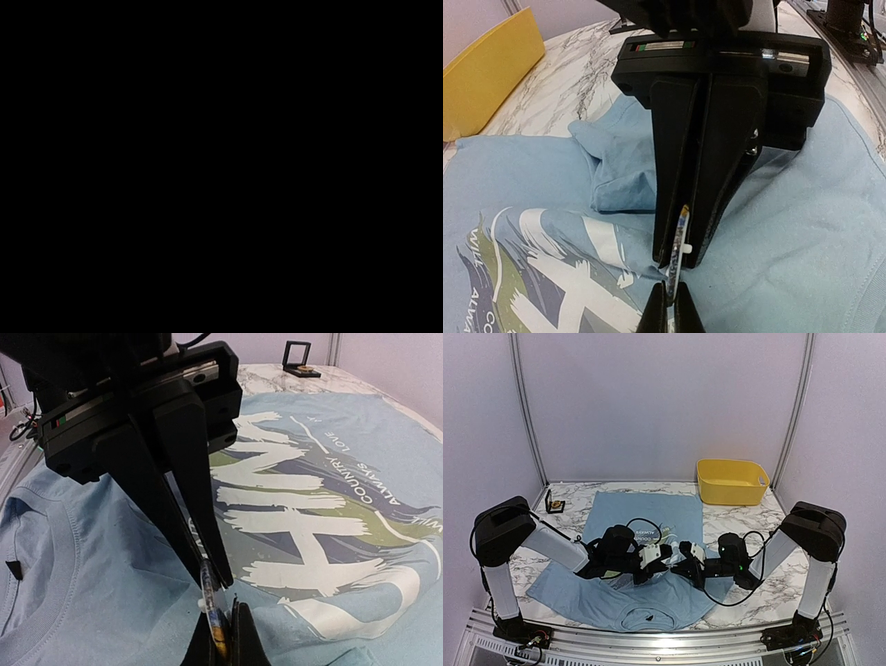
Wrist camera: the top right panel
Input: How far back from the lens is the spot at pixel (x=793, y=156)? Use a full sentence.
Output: From the lens, the spot at pixel (x=793, y=156) is about 0.160 m away.
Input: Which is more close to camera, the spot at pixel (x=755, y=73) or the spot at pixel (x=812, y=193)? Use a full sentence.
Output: Between the spot at pixel (x=812, y=193) and the spot at pixel (x=755, y=73), the nearer to the camera turns out to be the spot at pixel (x=755, y=73).
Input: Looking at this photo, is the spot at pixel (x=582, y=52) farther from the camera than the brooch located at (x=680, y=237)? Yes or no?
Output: Yes.
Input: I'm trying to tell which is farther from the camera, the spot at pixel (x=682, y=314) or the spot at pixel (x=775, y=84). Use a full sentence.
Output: Out of the spot at pixel (x=682, y=314) and the spot at pixel (x=775, y=84), the one further from the camera is the spot at pixel (x=775, y=84).
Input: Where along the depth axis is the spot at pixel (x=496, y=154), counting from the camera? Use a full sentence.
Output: The photo places the spot at pixel (x=496, y=154) at a depth of 0.249 m.
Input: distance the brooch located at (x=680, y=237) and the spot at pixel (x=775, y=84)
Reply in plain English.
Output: Straight-line distance, the brooch located at (x=680, y=237) to the spot at pixel (x=775, y=84): 0.076 m.
